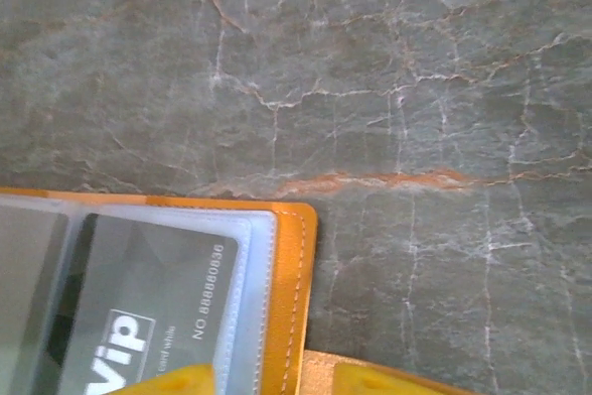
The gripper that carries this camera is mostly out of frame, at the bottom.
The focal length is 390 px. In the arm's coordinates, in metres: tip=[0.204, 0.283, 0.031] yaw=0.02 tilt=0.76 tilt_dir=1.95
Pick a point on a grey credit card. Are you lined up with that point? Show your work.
Grey credit card: at (156, 280)
Spot straight below the gripper: (287, 378)
Error right in the picture ~ -0.038 m
Error up in the picture ~ 0.026 m
Picture right, in the arm's axes = (cos(yaw), sin(yaw)) = (cos(0.02), sin(0.02)) = (1.000, 0.020)
Picture up, in the arm's axes = (-sin(yaw), cos(yaw)) = (-0.020, 1.000)
Move = error right * picture right + error up * picture up = -0.038 * (1.000, 0.020) + 0.026 * (-0.020, 1.000) = (-0.039, 0.025) m
Goal = tip + move = (0.204, 0.283) + (-0.039, 0.025) = (0.165, 0.308) m
Distance to move = sqrt((-0.039)**2 + 0.025**2) = 0.046 m
Lined up (within 0.02 m)? 0.046 >= 0.02, so no
